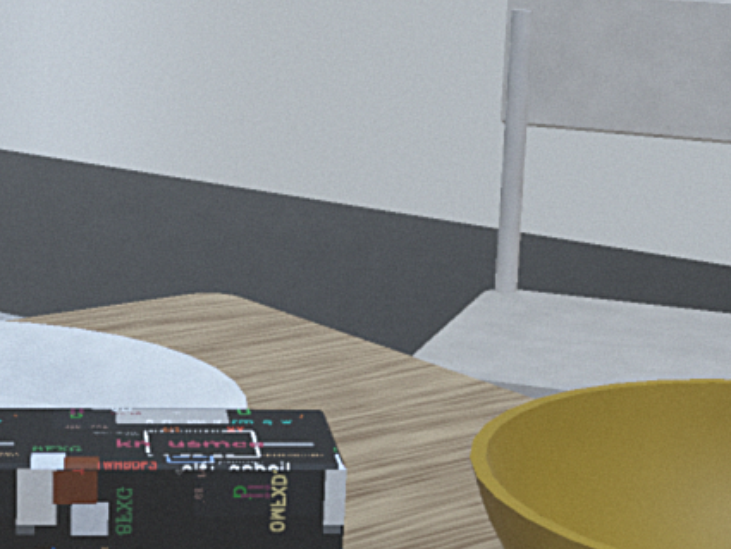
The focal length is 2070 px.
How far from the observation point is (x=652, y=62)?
2.543 meters

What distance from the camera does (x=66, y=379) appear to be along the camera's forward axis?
54.7cm

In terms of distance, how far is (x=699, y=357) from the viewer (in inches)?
93.70

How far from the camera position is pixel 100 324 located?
638mm

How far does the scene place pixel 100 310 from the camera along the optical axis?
2.149 ft

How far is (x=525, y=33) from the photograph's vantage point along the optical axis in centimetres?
257.1

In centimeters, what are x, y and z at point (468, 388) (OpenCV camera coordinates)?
(2.9, 3.2, 58.8)

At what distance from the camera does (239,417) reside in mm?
402

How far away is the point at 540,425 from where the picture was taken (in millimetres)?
431

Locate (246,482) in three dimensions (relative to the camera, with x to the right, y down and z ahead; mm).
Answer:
(-21, 38, 375)

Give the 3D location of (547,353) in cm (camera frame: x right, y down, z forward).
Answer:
(20.7, 9.0, 236.4)

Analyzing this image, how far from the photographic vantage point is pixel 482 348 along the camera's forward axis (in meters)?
2.373
